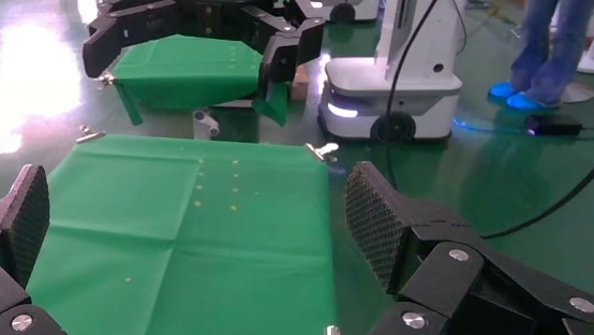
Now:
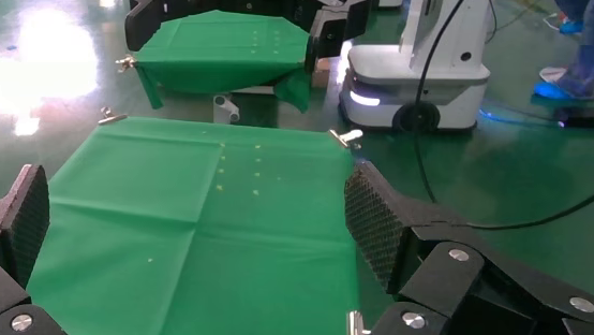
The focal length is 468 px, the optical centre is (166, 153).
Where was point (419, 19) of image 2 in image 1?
[393, 32]
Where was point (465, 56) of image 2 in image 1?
[438, 67]
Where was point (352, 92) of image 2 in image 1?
[330, 104]
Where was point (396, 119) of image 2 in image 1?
[373, 130]
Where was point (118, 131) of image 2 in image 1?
[96, 149]
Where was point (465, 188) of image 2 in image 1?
[442, 197]
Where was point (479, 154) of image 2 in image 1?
[455, 162]
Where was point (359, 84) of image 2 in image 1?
[337, 96]
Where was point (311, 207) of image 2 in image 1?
[288, 221]
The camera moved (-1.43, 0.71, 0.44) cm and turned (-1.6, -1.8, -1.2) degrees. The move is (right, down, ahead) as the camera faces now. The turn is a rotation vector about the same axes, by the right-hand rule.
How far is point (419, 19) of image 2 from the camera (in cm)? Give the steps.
In image 1: (393, 32)
Lens distortion: small
Without the rotation = (393, 32) rotated by (1.6, 1.8, 1.2) degrees = (416, 21)
Shift in x = 416 - 419 = -3 px, too small to triangulate
Depth by eye: about 165.8 cm
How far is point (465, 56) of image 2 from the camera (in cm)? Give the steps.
In image 1: (438, 67)
Lens distortion: small
Without the rotation = (438, 67) rotated by (1.6, 1.8, 1.2) degrees = (462, 58)
Shift in x = 462 - 465 = -3 px, too small to triangulate
Depth by eye: about 163.5 cm
